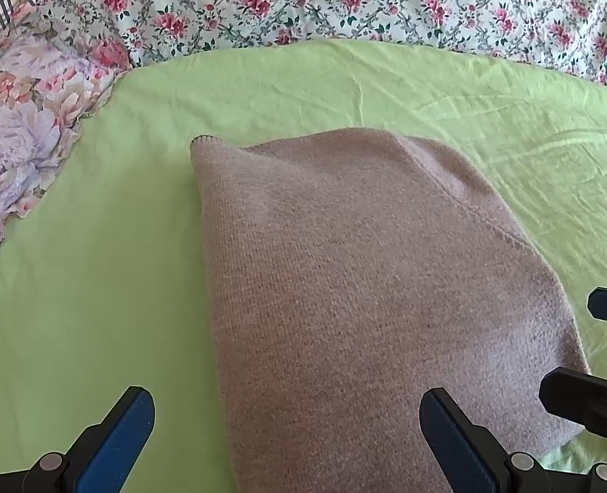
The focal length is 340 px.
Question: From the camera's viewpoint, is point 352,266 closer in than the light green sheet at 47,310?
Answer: yes

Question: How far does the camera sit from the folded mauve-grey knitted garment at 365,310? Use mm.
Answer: 174 millimetres

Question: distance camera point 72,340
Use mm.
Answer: 224 millimetres

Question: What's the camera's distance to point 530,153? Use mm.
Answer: 362 millimetres

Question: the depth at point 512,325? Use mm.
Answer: 169 millimetres

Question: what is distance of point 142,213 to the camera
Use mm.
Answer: 319 millimetres

